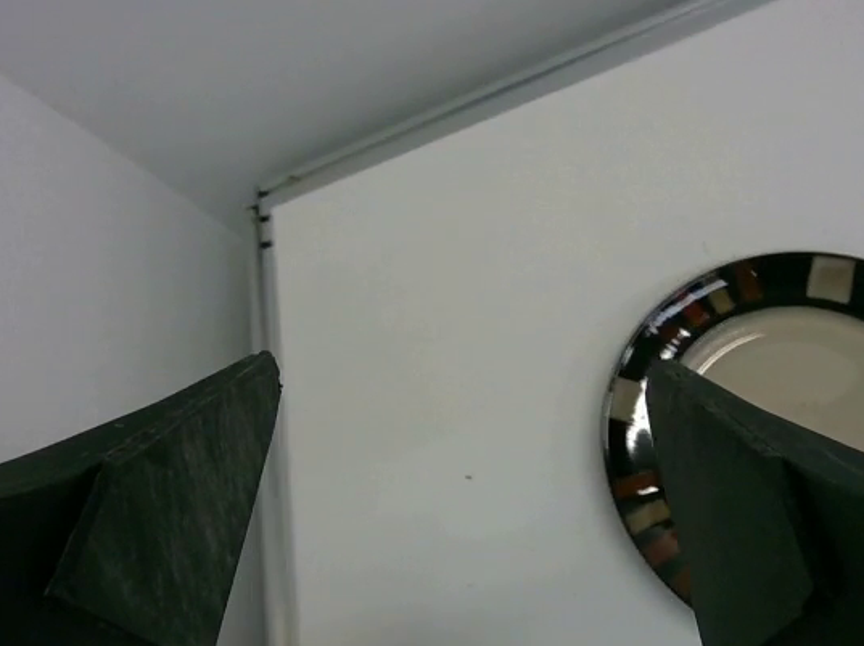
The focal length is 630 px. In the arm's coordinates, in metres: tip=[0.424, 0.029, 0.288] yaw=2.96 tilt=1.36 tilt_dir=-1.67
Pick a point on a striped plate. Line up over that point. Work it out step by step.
Striped plate: at (855, 323)
Where the gripper would land: (629, 512)
Error right in the image: about 0.142 m
Error up in the image: about 0.098 m
Image right, in the arm's axes = (cos(yaw), sin(yaw)) = (cos(2.96), sin(2.96)) = (-0.984, 0.181)
Image up, in the arm's axes = (-sin(yaw), cos(yaw)) = (-0.181, -0.984)
Move = error right * image right + error up * image up = 0.142 * (-0.984, 0.181) + 0.098 * (-0.181, -0.984) = (-0.157, -0.071) m
Target = tip + move = (0.424, 0.029) + (-0.157, -0.071) = (0.267, -0.042) m
Length of the move = sqrt((-0.157)^2 + (-0.071)^2) = 0.172 m
Lined up to begin with (within 0.02 m)? 0.172 >= 0.02, so no
